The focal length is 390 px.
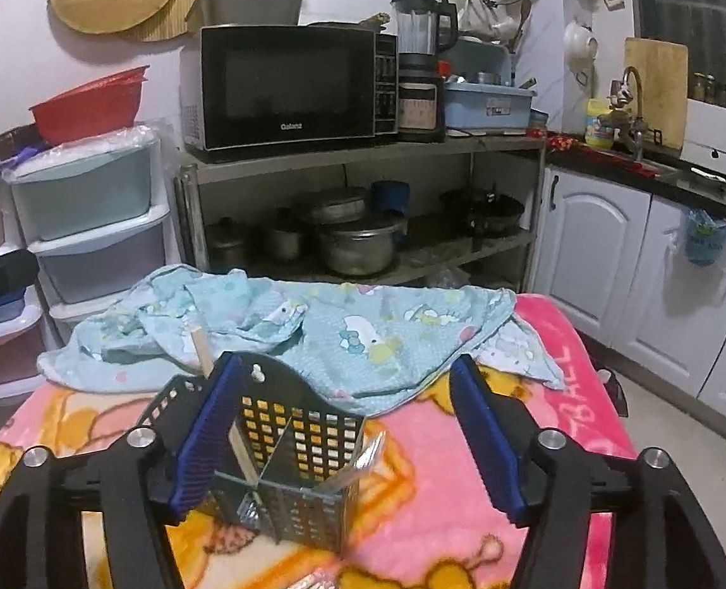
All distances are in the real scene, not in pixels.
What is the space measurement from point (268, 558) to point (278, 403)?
147 mm

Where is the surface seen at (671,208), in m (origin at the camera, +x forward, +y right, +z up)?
(0.883, 0.943, 0.237)

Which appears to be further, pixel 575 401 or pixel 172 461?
pixel 575 401

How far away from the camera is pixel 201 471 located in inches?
3.00

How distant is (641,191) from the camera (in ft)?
3.148

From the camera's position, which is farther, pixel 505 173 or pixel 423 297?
pixel 505 173

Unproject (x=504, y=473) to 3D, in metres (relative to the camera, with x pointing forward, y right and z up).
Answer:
(0.073, 0.030, -0.039)

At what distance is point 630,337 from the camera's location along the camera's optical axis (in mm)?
1128

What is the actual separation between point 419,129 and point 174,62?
0.696 metres

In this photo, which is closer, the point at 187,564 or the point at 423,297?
the point at 187,564

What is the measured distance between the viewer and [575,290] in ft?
4.246

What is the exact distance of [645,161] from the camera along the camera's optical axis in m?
1.144

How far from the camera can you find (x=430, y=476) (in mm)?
360

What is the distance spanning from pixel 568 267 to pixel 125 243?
1.396m

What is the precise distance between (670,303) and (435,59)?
1.043 meters

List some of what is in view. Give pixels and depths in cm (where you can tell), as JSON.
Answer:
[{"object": "microwave", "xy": [287, 87], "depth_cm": 69.9}, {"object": "chopstick", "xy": [208, 355]}]

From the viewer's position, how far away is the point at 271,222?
1078mm

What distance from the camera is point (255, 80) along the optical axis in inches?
26.05
